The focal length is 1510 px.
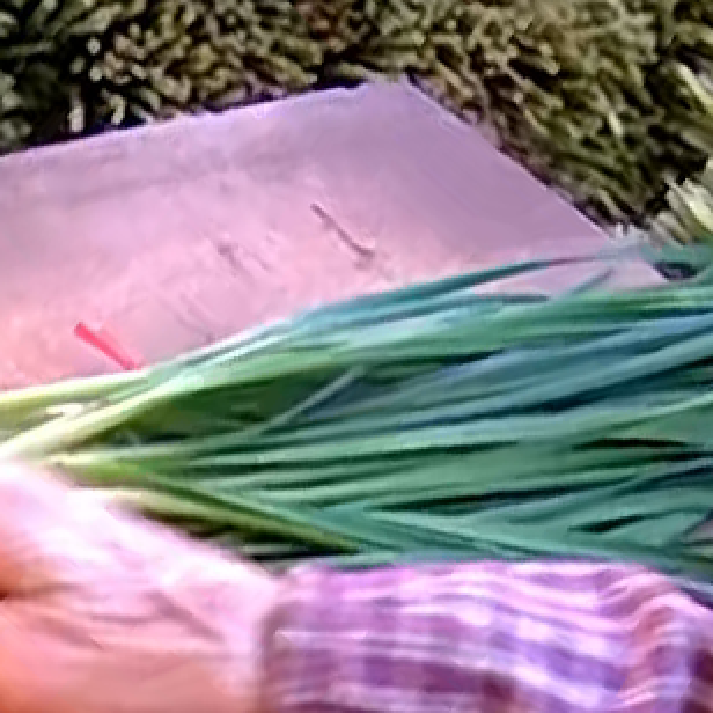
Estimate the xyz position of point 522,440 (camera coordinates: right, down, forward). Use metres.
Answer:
(0.062, 0.032, 0.563)

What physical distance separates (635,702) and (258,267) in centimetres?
43.9

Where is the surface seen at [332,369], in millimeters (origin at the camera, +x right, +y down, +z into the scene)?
(-9, 5, 562)

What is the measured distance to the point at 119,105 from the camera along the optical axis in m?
1.070

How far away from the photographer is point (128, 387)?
55.0 cm

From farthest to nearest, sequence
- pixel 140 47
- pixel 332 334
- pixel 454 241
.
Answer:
pixel 140 47 → pixel 454 241 → pixel 332 334

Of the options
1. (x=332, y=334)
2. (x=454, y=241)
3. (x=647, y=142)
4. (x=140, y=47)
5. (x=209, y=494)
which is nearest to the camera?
(x=209, y=494)

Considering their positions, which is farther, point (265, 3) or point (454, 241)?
point (265, 3)

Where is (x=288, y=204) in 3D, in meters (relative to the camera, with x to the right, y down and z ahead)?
(-0.035, -0.078, 0.782)

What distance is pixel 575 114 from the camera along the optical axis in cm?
126.6

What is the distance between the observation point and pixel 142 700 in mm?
308

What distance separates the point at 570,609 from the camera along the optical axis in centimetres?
33.7

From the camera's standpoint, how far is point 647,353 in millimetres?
598

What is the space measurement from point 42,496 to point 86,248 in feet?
1.342

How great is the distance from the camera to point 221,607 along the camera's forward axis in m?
0.315

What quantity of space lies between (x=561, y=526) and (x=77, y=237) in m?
0.307

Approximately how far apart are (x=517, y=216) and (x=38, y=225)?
9.62 inches

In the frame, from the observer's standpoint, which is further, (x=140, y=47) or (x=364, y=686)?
(x=140, y=47)

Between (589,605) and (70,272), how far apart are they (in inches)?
16.77

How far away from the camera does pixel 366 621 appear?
31.5 centimetres

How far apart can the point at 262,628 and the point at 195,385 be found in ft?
0.790

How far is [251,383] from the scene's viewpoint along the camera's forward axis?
0.554 m

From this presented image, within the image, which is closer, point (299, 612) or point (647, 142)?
point (299, 612)
